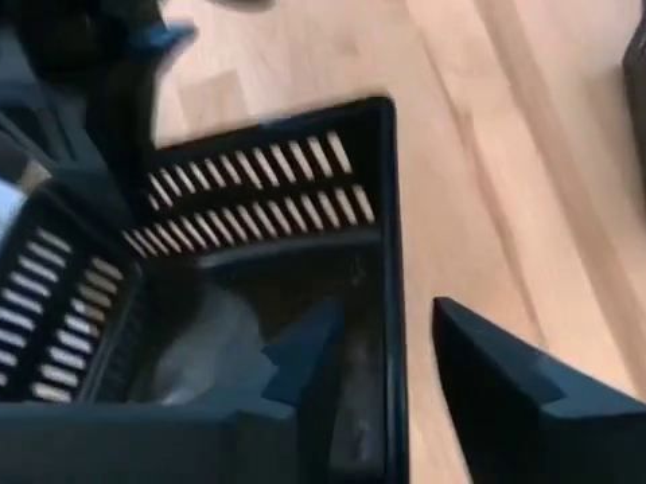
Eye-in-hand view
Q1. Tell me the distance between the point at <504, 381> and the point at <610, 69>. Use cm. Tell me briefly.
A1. Approximately 34.1 cm.

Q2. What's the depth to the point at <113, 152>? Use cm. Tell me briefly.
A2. Roughly 14.8 cm.

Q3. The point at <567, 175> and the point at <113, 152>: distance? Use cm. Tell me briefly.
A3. About 28.8 cm apart.

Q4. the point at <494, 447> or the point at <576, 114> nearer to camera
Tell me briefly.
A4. The point at <494, 447>, I think.

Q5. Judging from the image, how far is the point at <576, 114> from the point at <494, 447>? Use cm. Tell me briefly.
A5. Roughly 31.1 cm.

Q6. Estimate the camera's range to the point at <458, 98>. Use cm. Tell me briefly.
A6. Approximately 32.0 cm.

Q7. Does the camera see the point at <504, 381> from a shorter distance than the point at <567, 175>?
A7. Yes

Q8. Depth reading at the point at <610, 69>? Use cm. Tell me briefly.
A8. It's about 30.9 cm away.

